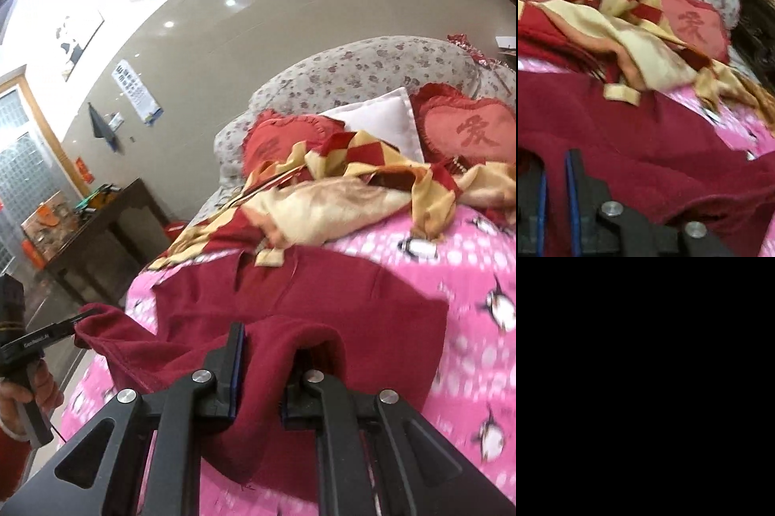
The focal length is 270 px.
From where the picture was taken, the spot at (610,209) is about 81 millimeters away.
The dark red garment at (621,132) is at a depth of 316 millimeters.
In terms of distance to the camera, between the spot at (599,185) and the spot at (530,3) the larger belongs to the spot at (530,3).
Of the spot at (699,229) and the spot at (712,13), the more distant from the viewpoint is the spot at (712,13).
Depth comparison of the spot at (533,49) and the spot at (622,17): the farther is the spot at (622,17).
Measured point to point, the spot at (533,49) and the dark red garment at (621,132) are 147 millimeters apart.
